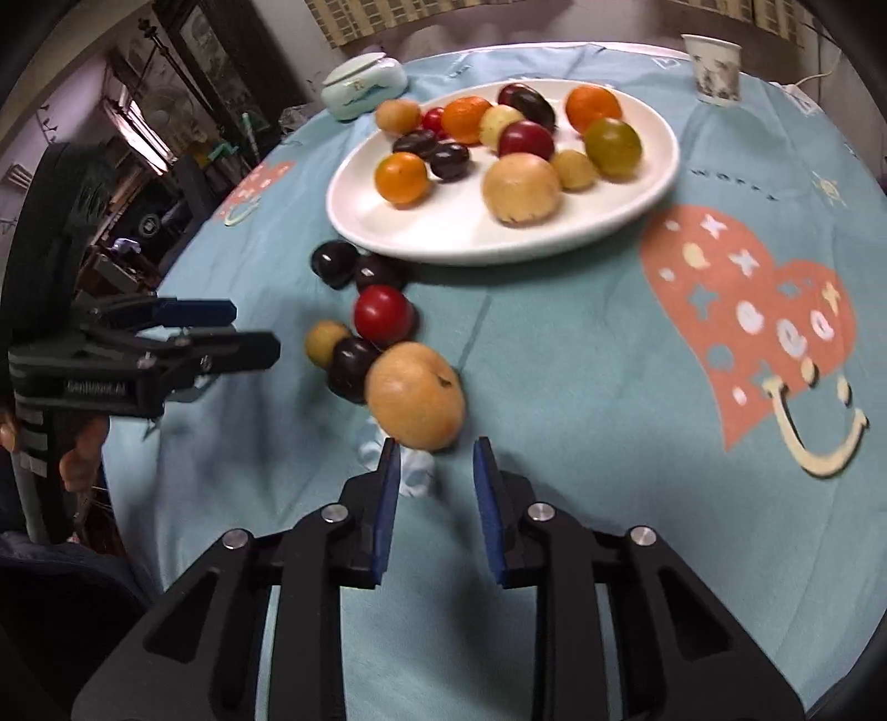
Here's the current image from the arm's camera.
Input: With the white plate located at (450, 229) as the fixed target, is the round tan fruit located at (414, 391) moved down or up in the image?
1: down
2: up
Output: 2
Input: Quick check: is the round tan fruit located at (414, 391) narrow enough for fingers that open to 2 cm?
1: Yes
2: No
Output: 2
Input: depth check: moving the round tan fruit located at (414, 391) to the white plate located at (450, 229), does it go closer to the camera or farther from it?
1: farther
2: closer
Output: 1
